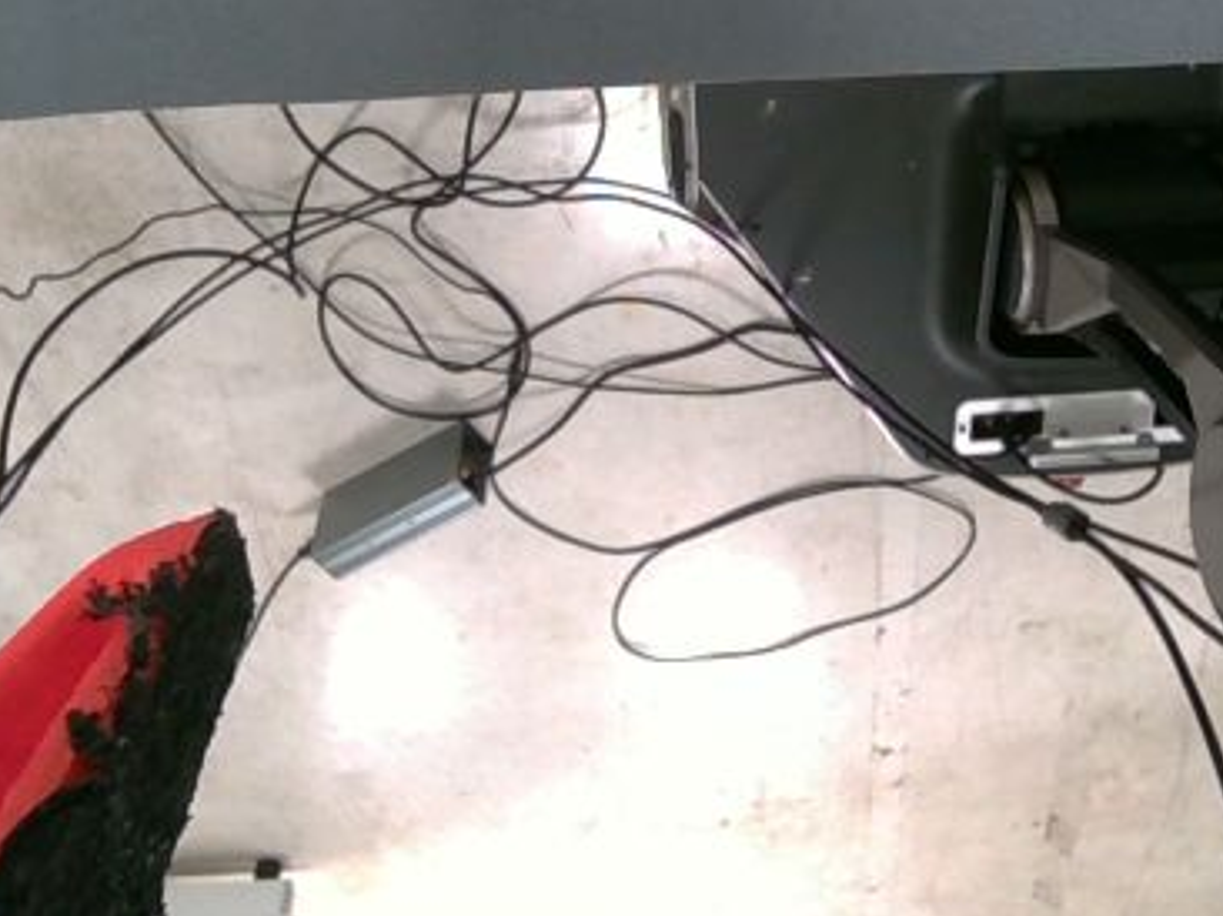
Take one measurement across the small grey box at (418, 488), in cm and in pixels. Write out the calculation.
Real size ≈ 21.1 cm
Endpoints: (313, 543), (485, 454)
Size in the image = sqrt((485 - 313)^2 + (543 - 454)^2) = 194 px
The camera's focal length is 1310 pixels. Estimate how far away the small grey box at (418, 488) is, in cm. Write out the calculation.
Distance from the camera = focal length * real size / size in the image = 1310 * 21.1 / 194 = 142.5 cm
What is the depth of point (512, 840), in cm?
184.9
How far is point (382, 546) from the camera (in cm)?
139.7
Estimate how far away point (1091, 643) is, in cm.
165.8
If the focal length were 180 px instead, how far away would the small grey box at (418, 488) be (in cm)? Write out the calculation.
Distance from the camera = focal length * real size / size in the image = 180 * 21.1 / 194 = 19.6 cm
